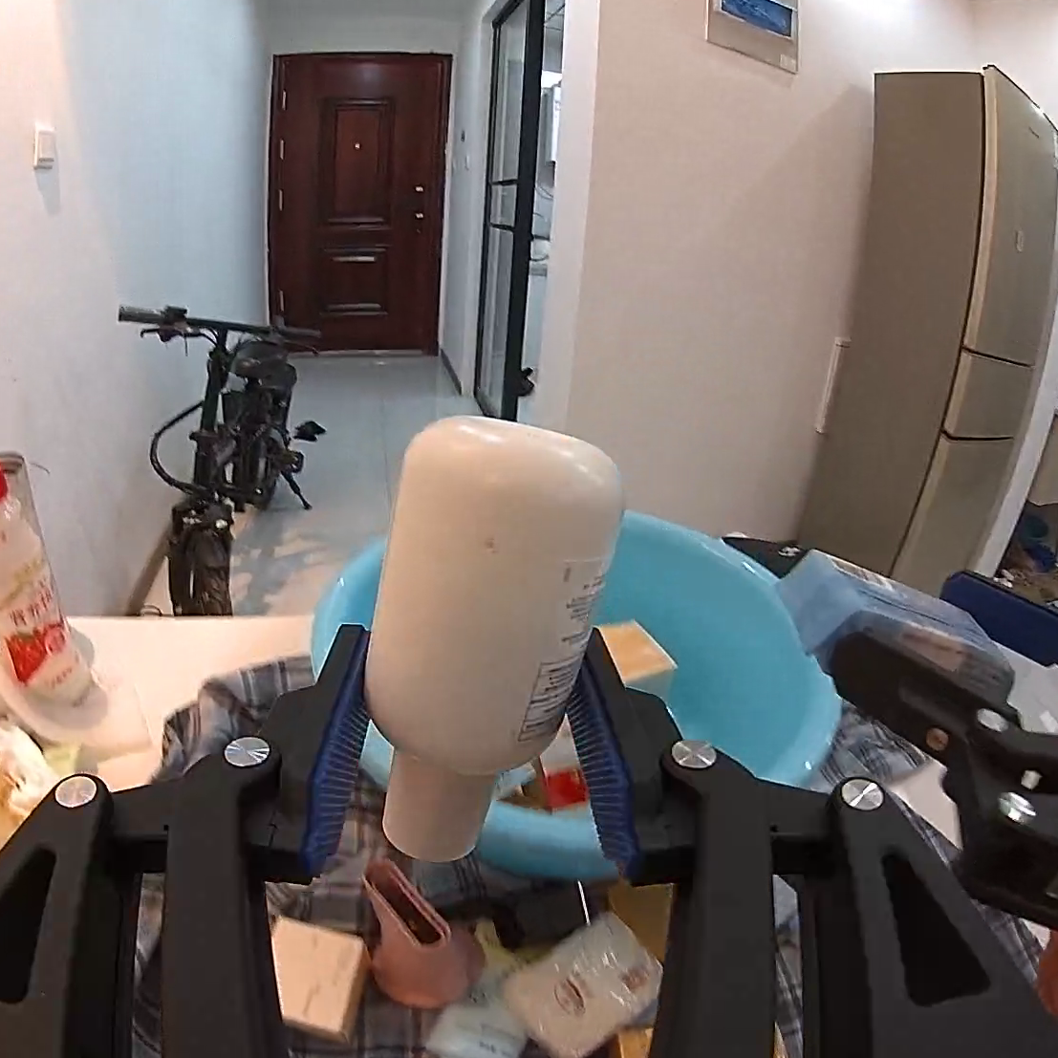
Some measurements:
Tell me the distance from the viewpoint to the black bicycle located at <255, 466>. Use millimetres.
Depth: 1741 millimetres.
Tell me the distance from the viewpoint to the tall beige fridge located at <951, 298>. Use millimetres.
Depth: 1106 millimetres.
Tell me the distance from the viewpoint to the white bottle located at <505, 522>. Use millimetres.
Depth: 85 millimetres.
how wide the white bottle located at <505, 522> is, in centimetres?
About 3.6 centimetres, judging by the image.
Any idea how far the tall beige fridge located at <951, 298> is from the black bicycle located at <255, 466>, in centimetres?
About 210.6 centimetres, straight-line.
